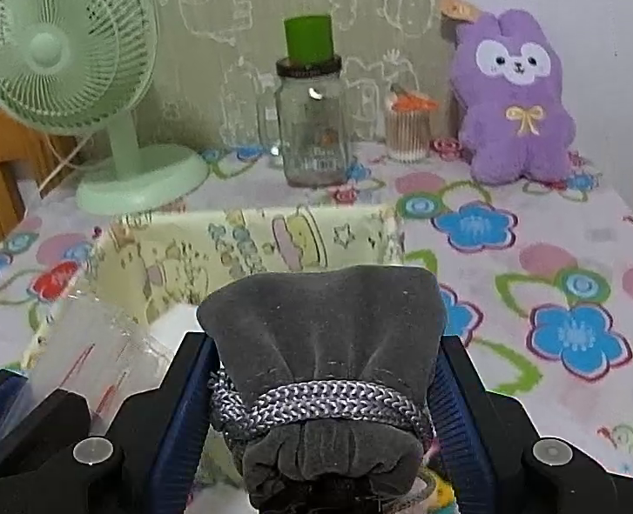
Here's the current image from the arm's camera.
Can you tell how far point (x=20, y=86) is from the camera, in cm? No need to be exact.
47 cm.
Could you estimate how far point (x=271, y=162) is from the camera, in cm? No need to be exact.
67 cm.
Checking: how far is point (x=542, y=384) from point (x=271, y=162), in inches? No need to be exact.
18 in.
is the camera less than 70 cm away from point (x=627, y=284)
Yep.
